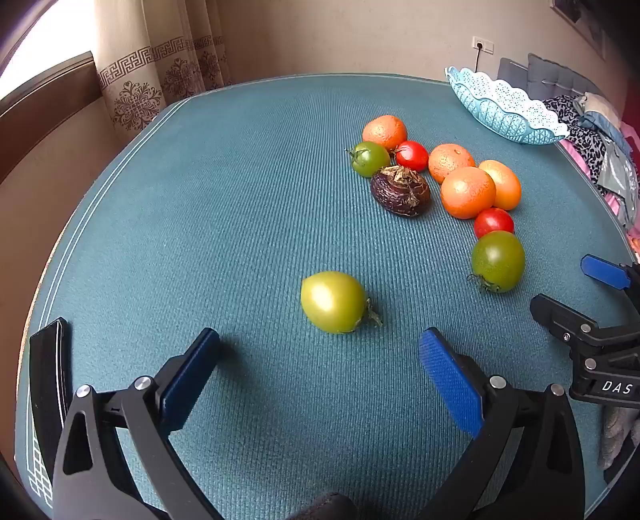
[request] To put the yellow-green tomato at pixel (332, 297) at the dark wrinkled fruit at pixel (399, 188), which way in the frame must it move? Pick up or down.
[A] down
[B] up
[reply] B
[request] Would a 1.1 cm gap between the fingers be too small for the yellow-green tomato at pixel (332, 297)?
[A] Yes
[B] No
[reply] A
